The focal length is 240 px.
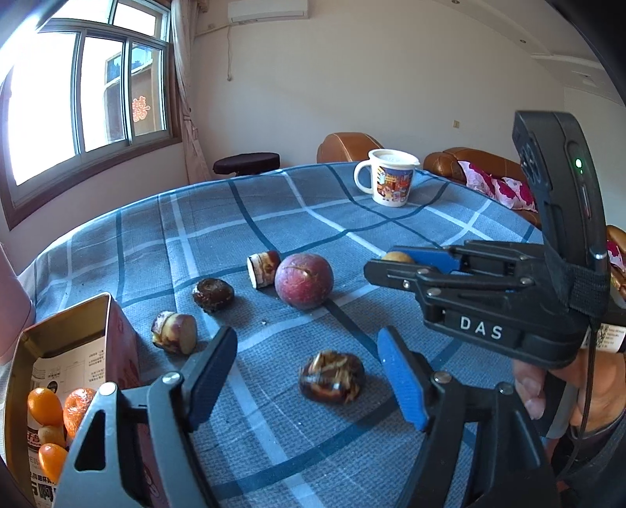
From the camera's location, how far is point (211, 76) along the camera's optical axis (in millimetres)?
1701

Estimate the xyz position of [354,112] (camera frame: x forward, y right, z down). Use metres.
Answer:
(2.008, 0.487, -1.557)

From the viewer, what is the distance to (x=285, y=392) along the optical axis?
0.481 ft

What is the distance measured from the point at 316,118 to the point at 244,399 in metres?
2.48

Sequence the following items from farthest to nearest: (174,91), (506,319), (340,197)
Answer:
(174,91)
(340,197)
(506,319)

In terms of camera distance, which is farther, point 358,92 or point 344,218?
point 358,92

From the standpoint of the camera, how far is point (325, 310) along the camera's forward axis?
215 mm

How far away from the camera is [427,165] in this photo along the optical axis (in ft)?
7.18

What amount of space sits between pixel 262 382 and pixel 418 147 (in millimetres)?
2789

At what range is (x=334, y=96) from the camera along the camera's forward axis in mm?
1913

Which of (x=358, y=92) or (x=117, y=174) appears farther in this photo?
(x=358, y=92)

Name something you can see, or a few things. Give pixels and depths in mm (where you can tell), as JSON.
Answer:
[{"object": "dark wrinkled fruit", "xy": [333, 376], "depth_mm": 125}, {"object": "tin box", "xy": [105, 312]}]

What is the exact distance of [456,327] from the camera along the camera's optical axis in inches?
3.33

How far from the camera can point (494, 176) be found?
1877 mm

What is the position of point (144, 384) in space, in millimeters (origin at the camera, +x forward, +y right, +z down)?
(141, -127, 93)

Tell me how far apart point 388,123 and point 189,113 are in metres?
2.00

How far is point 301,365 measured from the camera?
167 mm

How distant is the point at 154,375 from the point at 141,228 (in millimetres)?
247
